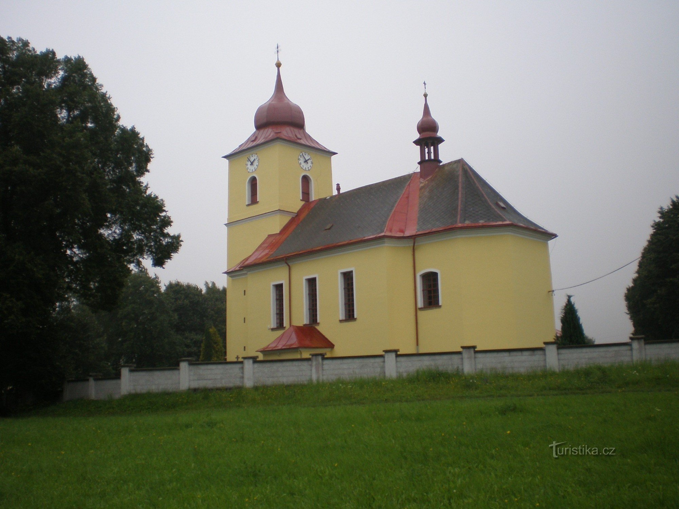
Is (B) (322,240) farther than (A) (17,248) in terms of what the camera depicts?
Yes

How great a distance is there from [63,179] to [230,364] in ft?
26.0

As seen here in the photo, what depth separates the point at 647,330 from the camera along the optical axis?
42.1m

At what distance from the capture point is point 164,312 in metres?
55.5

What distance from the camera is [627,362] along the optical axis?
1939 centimetres

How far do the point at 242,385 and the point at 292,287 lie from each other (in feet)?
27.8

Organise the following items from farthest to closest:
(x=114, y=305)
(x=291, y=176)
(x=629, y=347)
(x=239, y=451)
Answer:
(x=291, y=176), (x=114, y=305), (x=629, y=347), (x=239, y=451)

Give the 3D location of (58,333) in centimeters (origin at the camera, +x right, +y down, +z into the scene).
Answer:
(-1077, 301, 2575)

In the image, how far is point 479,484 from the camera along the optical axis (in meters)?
8.61

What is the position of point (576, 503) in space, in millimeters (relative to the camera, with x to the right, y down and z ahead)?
(2729, 2866, 7727)

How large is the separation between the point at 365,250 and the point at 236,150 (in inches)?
521

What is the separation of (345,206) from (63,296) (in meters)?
13.1

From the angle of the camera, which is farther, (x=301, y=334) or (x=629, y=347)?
(x=301, y=334)

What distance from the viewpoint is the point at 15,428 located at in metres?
17.2

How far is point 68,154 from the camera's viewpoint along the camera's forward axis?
21453 mm

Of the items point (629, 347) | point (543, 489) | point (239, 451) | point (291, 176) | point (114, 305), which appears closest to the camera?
point (543, 489)

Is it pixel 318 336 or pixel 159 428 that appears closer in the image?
pixel 159 428

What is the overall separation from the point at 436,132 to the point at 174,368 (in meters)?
16.0

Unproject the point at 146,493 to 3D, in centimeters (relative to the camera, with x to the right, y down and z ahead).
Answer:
(-273, 339, 952)

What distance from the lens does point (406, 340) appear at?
84.1ft

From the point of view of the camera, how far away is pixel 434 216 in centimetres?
2653

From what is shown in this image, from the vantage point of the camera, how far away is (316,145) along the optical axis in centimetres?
3628

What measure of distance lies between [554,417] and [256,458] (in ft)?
17.7
